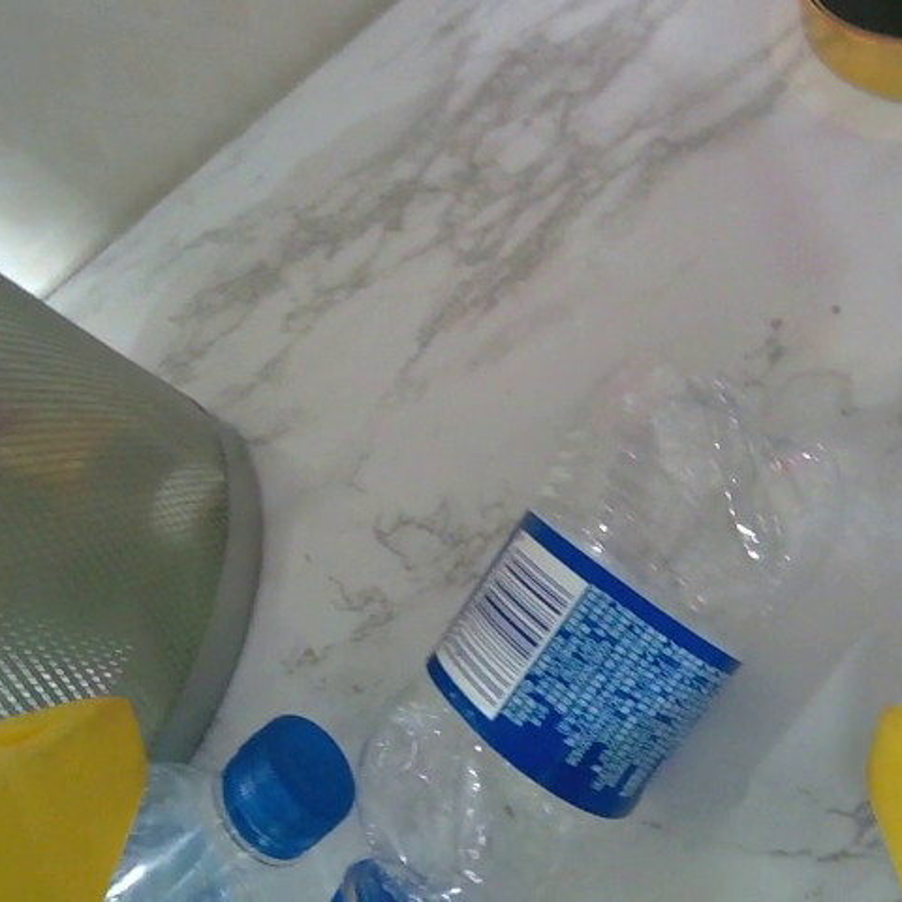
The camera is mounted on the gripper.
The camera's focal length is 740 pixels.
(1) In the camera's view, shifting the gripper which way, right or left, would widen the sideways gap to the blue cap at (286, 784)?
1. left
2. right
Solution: 2
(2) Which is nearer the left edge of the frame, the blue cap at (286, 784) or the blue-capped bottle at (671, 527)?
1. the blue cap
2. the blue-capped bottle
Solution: 1
